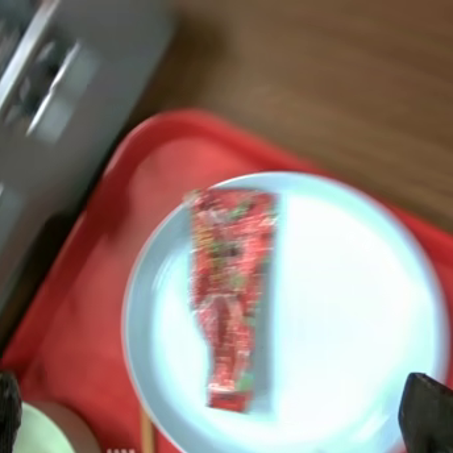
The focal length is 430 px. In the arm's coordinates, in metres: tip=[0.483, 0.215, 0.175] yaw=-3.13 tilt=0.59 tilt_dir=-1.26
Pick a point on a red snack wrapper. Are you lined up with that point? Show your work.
Red snack wrapper: pixel (233, 296)
Going straight down, the gripper lands at: (264, 328)
Offset right in the picture: about -0.018 m
Offset up in the picture: about 0.019 m
Picture right, in the arm's axes = (cos(yaw), sin(yaw)) = (cos(-3.13), sin(-3.13)) = (-1.000, -0.012)
Picture up, in the arm's axes = (-sin(yaw), cos(yaw)) = (0.012, -1.000)
Move = offset right * picture right + offset up * picture up = -0.018 * (-1.000, -0.012) + 0.019 * (0.012, -1.000) = (0.018, -0.019) m
Goal = tip + move = (0.483, 0.215) + (0.018, -0.019) = (0.501, 0.196) m
Length of the move = sqrt(0.018^2 + (-0.019)^2) = 0.026 m
Lined up (within 0.02 m)? 0.026 >= 0.02, so no
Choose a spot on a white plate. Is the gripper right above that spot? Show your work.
White plate: pixel (345, 316)
Going straight down, the gripper lands at: (264, 328)
Offset right in the picture: about 0.049 m
Offset up in the picture: about 0.008 m
Picture right, in the arm's axes = (cos(yaw), sin(yaw)) = (cos(-3.13), sin(-3.13)) = (-1.000, -0.012)
Picture up, in the arm's axes = (-sin(yaw), cos(yaw)) = (0.012, -1.000)
Move = offset right * picture right + offset up * picture up = 0.049 * (-1.000, -0.012) + 0.008 * (0.012, -1.000) = (-0.049, -0.009) m
Goal = tip + move = (0.483, 0.215) + (-0.049, -0.009) = (0.434, 0.206) m
Length of the move = sqrt((-0.049)^2 + (-0.009)^2) = 0.050 m
Lined up (within 0.02 m)? 0.050 >= 0.02, so no
